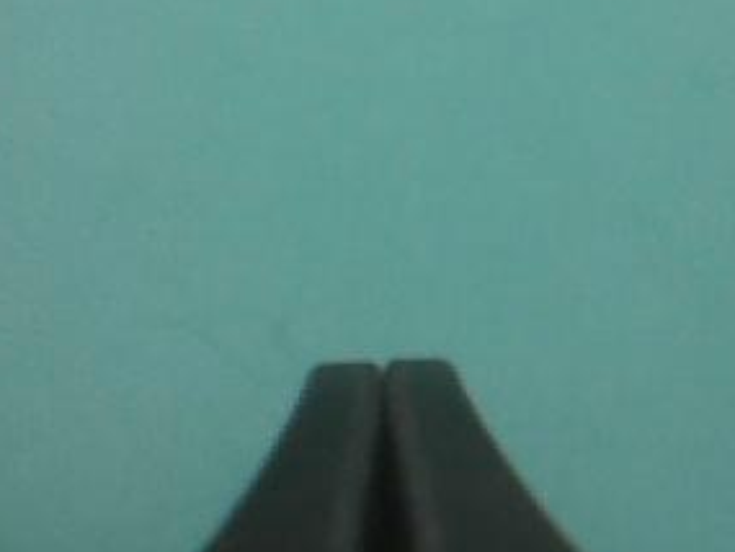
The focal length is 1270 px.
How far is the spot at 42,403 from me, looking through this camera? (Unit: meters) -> 0.178
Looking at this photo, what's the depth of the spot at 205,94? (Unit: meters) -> 0.188
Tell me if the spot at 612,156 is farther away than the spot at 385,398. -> Yep
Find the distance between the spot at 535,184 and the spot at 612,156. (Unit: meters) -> 0.012
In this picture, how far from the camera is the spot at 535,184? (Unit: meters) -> 0.184
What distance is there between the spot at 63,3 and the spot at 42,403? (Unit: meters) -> 0.061
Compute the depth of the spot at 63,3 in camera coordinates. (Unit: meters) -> 0.192
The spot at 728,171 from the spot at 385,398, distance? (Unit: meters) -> 0.093
